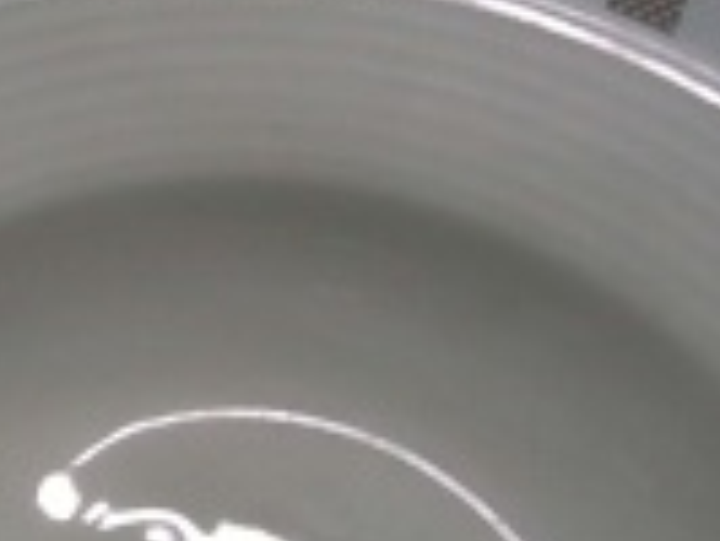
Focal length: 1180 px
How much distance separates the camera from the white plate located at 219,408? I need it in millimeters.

159 mm

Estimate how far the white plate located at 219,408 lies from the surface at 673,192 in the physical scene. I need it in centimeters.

6.3 cm

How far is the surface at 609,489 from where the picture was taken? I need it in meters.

0.164 m

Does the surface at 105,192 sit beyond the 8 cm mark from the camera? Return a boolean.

True

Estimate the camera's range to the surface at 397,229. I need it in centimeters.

15.7 cm

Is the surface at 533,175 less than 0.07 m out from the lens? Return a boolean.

False

